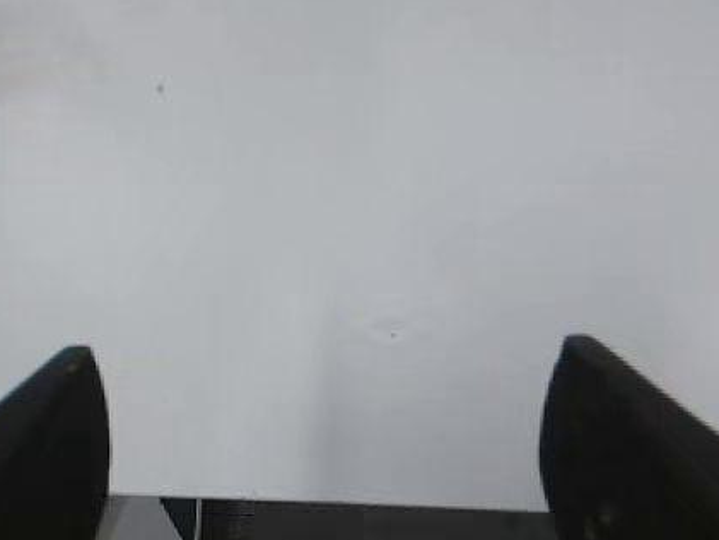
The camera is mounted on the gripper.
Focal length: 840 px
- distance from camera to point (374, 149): 27.7 cm
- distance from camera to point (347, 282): 27.8 cm
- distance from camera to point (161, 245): 27.5 cm
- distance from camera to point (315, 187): 27.6 cm
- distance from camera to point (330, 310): 27.8 cm
